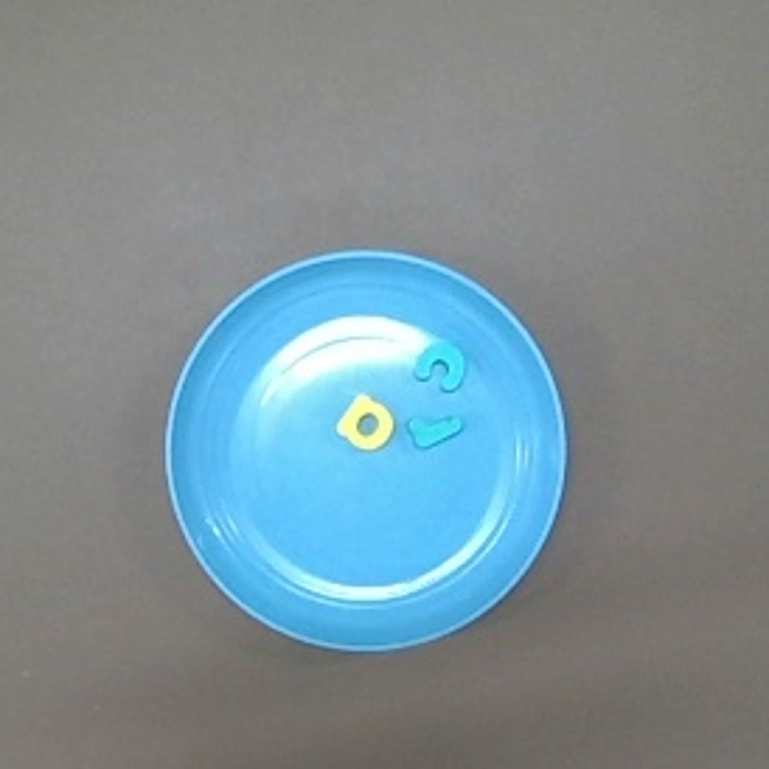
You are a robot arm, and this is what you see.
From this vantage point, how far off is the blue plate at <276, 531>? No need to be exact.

Depth: 56 centimetres.

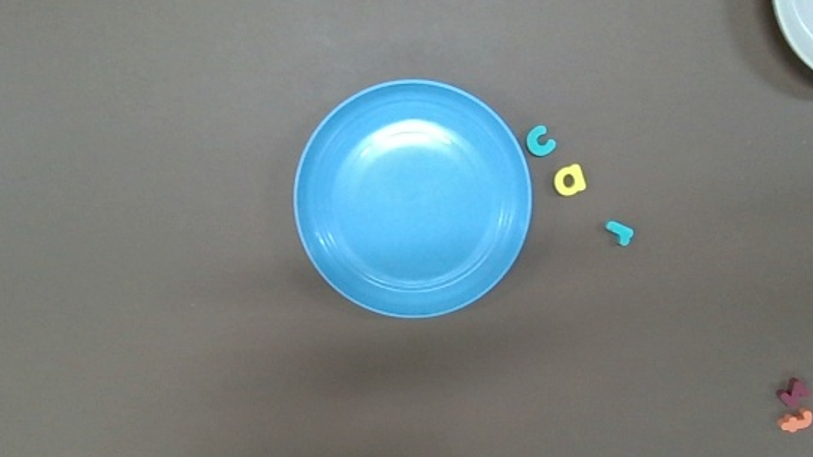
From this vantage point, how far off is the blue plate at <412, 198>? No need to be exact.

Depth: 50 centimetres.

